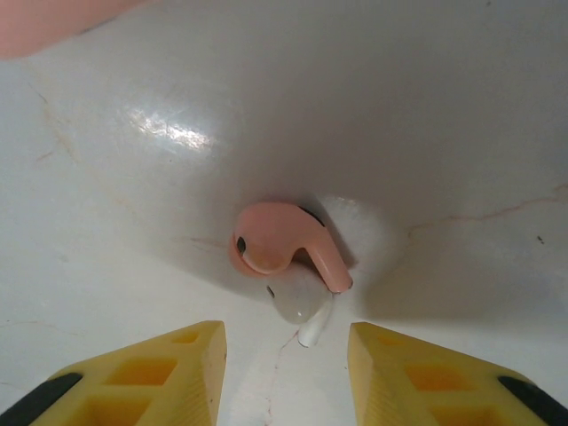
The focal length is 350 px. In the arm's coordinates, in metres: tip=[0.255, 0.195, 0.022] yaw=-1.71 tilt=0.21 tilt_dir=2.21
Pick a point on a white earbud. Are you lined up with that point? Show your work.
White earbud: pixel (300, 303)
Going straight down, the gripper lands at: (292, 309)
Gap right in the picture ~ 0.003 m
Gap up in the picture ~ 0.014 m
Picture right, in the arm's axes = (cos(yaw), sin(yaw)) = (cos(-1.71), sin(-1.71)) = (-0.139, -0.990)
Picture up, in the arm's axes = (-sin(yaw), cos(yaw)) = (0.990, -0.139)
Move = gap right * picture right + gap up * picture up = 0.003 * (-0.139, -0.990) + 0.014 * (0.990, -0.139) = (0.013, -0.005) m
New position = tip + move = (0.255, 0.195) + (0.013, -0.005) = (0.268, 0.190) m
Distance to move = sqrt(0.013**2 + (-0.005)**2) = 0.014 m
Lined up (within 0.02 m)? 0.014 < 0.02, so yes
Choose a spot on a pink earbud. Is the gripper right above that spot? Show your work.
Pink earbud: pixel (282, 241)
Going straight down, the gripper lands at: (292, 309)
Gap right in the picture ~ -0.002 m
Gap up in the picture ~ 0.034 m
Picture right, in the arm's axes = (cos(yaw), sin(yaw)) = (cos(-1.71), sin(-1.71)) = (-0.139, -0.990)
Picture up, in the arm's axes = (-sin(yaw), cos(yaw)) = (0.990, -0.139)
Move = gap right * picture right + gap up * picture up = -0.002 * (-0.139, -0.990) + 0.034 * (0.990, -0.139) = (0.034, -0.003) m
New position = tip + move = (0.255, 0.195) + (0.034, -0.003) = (0.289, 0.192) m
Distance to move = sqrt(0.034**2 + (-0.003)**2) = 0.034 m
Lined up (within 0.02 m)? 0.034 >= 0.02, so no
